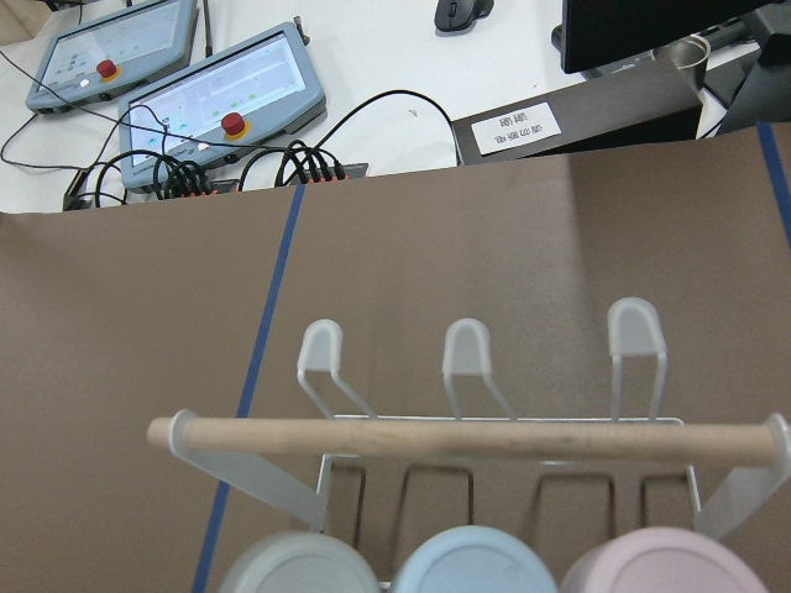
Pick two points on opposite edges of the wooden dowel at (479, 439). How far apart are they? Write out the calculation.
True size ≈ 1.2 cm
Endpoints: (479, 455), (480, 422)
Size in pixels = √((480 - 479)² + (455 - 422)²) = 33 px
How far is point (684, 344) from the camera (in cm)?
38.0
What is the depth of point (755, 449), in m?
0.178
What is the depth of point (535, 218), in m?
0.465
